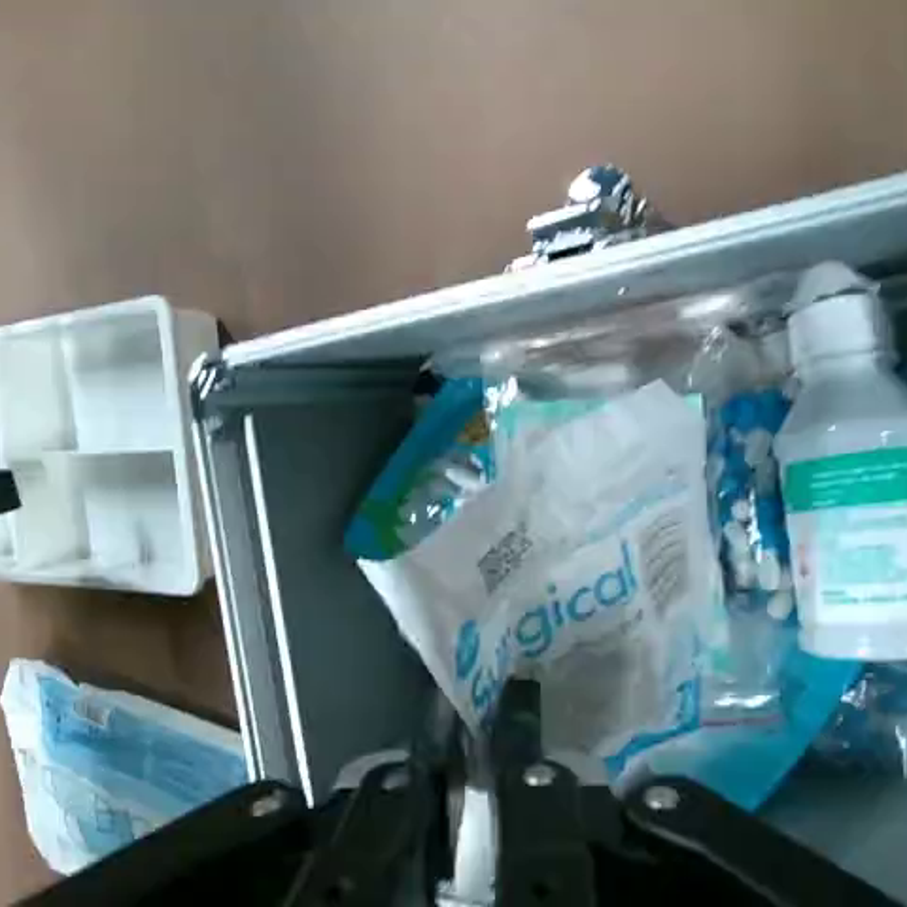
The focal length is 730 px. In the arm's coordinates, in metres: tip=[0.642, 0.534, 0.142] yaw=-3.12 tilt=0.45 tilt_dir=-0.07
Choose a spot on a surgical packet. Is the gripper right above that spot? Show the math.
Surgical packet: at (573, 586)
Where the gripper would land: (665, 572)
Error right in the picture ≈ 0.018 m (measured parallel to the ground, though from here the point appears left of the landing spot)
Error up in the picture ≈ 0.028 m
Picture right, in the arm's axes = (cos(yaw), sin(yaw)) = (cos(-3.12), sin(-3.12)) = (-1.000, -0.022)
Picture up, in the arm's axes = (-sin(yaw), cos(yaw)) = (0.022, -1.000)
Move = error right × picture right + error up × picture up = 0.018 × (-1.000, -0.022) + 0.028 × (0.022, -1.000) = (-0.017, -0.028) m
Target = tip + move = (0.642, 0.534) + (-0.017, -0.028) = (0.625, 0.506) m
Distance to move = √((-0.017)² + (-0.028)²) = 0.033 m
Lined up (within 0.02 m)? 0.033 ≥ 0.02, so no
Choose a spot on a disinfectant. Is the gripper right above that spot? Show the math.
Disinfectant: at (860, 492)
Where the gripper would land: (665, 572)
Error right in the picture ≈ 0.070 m
Error up in the picture ≈ 0.042 m
Picture right, in the arm's axes = (cos(yaw), sin(yaw)) = (cos(-3.12), sin(-3.12)) = (-1.000, -0.022)
Picture up, in the arm's axes = (-sin(yaw), cos(yaw)) = (0.022, -1.000)
Move = error right × picture right + error up × picture up = 0.070 × (-1.000, -0.022) + 0.042 × (0.022, -1.000) = (-0.069, -0.044) m
Target = tip + move = (0.642, 0.534) + (-0.069, -0.044) = (0.573, 0.490) m
Distance to move = √((-0.069)² + (-0.044)²) = 0.082 m
Lined up (within 0.02 m)? 0.082 ≥ 0.02, so no
